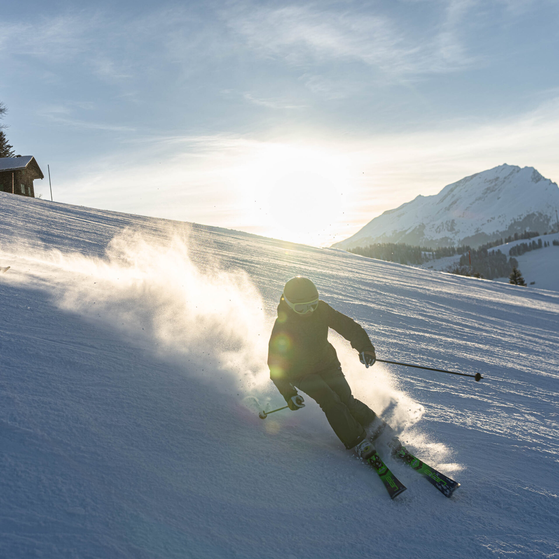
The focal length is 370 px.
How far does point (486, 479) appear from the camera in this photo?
2936 millimetres

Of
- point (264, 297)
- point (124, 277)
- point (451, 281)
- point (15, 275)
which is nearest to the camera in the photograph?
point (15, 275)

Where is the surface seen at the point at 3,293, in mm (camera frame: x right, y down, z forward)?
(-3728, 183, 4973)

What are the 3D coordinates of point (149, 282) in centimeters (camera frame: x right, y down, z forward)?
(-239, 5, 680)

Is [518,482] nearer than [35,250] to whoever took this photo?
Yes

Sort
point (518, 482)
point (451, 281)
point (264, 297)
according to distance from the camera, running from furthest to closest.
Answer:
point (451, 281) → point (264, 297) → point (518, 482)

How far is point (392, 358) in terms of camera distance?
5734 mm

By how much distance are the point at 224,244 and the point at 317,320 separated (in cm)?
1535

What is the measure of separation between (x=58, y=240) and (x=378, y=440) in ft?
32.8

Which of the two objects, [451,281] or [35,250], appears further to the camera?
[451,281]

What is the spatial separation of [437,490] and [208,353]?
109 inches

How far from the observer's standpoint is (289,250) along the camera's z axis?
2270 centimetres

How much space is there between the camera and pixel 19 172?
32906 millimetres

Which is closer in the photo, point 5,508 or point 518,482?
point 5,508

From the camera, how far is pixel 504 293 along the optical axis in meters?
20.3

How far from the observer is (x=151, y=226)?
20.3 metres

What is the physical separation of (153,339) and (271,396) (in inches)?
67.7

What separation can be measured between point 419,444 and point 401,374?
1.92 meters

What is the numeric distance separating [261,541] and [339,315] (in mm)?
2166

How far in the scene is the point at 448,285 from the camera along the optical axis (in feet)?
63.6

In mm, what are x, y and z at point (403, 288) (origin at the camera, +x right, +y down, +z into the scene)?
(4980, 380, 14820)

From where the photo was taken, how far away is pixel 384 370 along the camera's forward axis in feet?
17.0

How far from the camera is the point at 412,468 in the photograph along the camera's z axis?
295cm
